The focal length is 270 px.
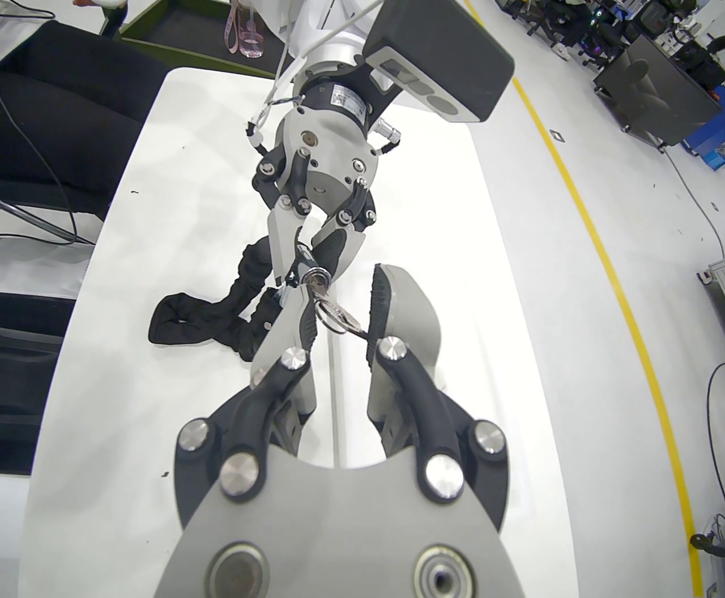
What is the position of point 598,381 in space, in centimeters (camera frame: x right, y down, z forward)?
(114.6, 43.1, 116.4)

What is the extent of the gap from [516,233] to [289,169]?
150.9 centimetres

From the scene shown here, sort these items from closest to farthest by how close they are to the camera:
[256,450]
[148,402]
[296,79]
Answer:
[256,450] < [296,79] < [148,402]

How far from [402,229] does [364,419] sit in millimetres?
285

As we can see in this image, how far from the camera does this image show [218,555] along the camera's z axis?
4.6cm

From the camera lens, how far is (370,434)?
286mm

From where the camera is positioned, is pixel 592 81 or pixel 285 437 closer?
pixel 285 437

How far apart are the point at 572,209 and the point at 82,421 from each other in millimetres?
2214

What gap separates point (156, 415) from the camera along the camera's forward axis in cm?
27.4

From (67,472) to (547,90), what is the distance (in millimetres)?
3355

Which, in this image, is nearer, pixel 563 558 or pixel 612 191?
pixel 563 558

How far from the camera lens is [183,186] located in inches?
14.89

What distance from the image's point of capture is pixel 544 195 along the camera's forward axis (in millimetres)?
1565

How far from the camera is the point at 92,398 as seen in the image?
26.6cm

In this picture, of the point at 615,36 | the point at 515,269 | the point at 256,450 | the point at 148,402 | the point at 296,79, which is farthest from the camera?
the point at 615,36

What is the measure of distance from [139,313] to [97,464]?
0.16 metres

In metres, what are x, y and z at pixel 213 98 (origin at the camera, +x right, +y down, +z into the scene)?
(-0.237, -0.329, 0.450)

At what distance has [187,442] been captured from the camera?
0.218ft

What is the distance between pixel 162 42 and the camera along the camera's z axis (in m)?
0.69

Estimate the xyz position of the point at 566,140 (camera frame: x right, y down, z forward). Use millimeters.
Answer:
(1621, -1114, 1897)

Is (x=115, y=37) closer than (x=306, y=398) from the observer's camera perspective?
No

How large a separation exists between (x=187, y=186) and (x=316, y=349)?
11.65 inches

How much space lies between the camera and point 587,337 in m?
1.25
